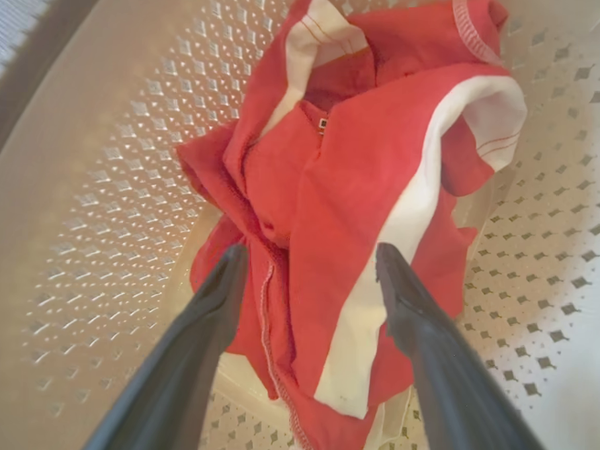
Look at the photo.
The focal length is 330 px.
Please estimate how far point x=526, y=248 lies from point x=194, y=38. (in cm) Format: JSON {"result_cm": 20.0}
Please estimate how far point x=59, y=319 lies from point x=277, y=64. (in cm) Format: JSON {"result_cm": 16.8}
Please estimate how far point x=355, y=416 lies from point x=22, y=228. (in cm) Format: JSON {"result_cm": 15.6}
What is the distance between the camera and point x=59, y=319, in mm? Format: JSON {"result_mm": 169}
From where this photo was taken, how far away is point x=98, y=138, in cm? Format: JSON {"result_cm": 14.8}
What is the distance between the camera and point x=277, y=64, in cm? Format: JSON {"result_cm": 15.4}
